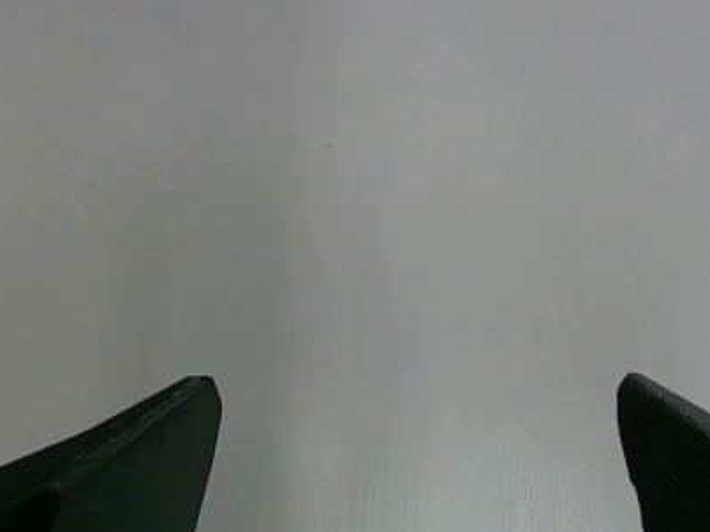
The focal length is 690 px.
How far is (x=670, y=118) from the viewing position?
18.33 inches

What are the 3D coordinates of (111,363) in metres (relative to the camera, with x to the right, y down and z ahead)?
(-0.129, 0.052, 0.373)

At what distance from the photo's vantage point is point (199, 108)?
16.51 inches

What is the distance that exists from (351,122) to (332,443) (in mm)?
194

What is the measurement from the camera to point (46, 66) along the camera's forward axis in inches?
16.28

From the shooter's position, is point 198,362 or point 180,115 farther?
point 180,115

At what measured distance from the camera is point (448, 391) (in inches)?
15.47

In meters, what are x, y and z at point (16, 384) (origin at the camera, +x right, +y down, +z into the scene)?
(-0.174, 0.062, 0.364)

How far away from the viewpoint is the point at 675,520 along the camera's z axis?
0.11 metres

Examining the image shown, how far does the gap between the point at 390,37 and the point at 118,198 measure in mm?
197

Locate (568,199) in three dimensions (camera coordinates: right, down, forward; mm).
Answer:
(138, -42, 437)

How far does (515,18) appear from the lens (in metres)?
0.47

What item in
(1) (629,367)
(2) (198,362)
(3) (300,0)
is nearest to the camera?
(2) (198,362)

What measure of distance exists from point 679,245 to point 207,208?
11.86 inches

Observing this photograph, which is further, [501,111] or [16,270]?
[501,111]

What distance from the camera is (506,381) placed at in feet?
1.31

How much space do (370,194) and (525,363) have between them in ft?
0.45

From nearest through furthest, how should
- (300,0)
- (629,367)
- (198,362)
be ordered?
(198,362)
(629,367)
(300,0)

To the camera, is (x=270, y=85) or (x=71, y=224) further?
(x=270, y=85)

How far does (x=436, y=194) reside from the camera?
0.42 meters

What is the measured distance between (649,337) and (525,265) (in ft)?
0.30

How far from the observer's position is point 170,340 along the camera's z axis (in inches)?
14.98

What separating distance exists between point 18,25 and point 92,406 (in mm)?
225
